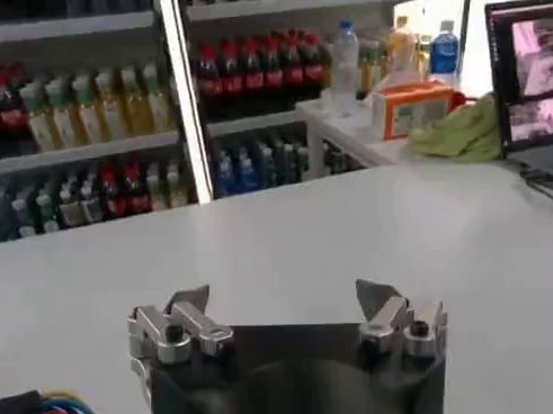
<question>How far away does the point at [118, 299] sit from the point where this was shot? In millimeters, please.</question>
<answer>about 386 mm</answer>
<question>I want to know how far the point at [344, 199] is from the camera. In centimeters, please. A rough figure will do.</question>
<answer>about 55 cm</answer>
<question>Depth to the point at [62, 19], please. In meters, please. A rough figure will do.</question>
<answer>about 1.05 m</answer>
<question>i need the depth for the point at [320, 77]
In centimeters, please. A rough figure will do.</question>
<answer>about 130 cm</answer>
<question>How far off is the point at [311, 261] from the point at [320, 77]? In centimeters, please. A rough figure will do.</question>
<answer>about 103 cm</answer>
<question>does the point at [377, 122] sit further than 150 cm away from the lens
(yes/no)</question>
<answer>no</answer>
